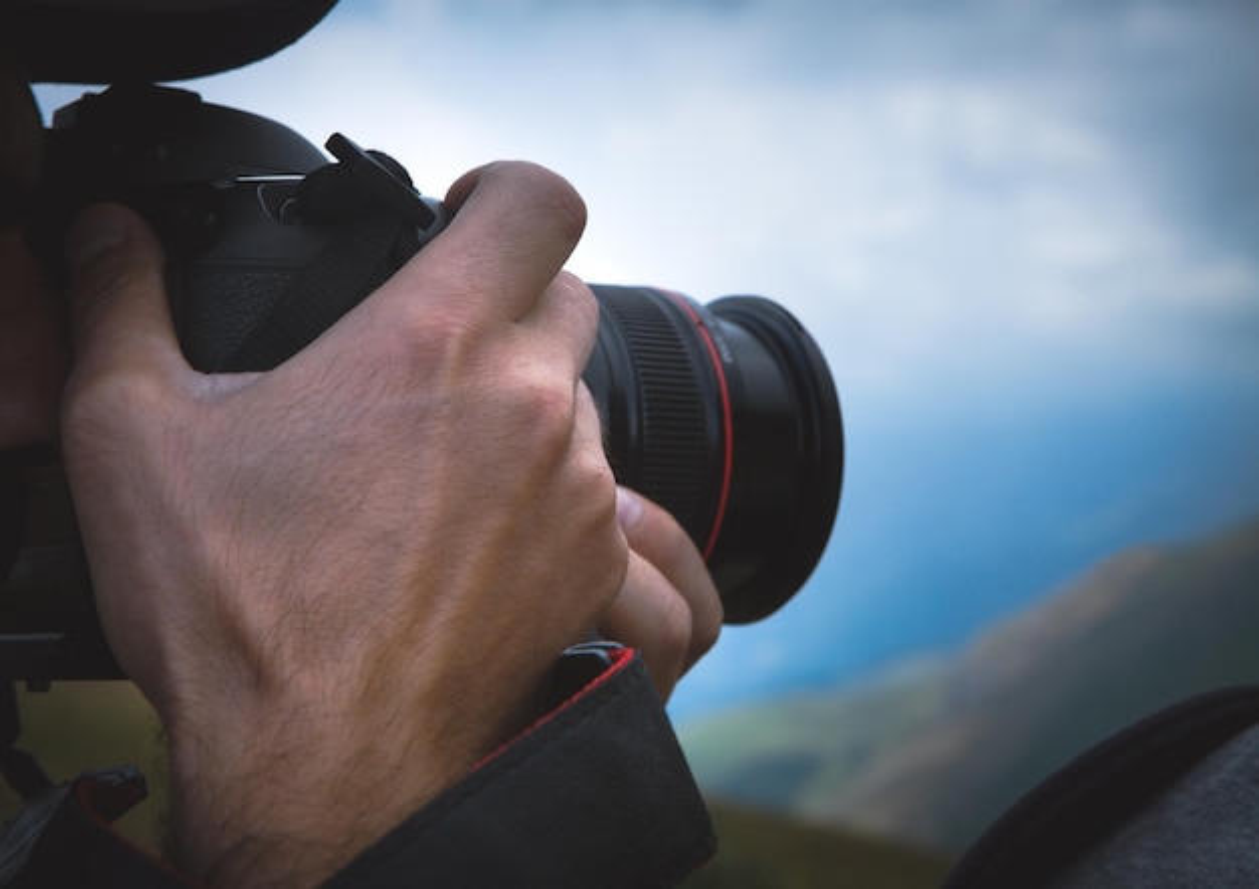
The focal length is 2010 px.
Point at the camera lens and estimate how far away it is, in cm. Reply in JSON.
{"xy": [725, 431], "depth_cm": 49.2}
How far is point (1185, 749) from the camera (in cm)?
42.9
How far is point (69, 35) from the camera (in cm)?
36.2
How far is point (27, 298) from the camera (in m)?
0.36
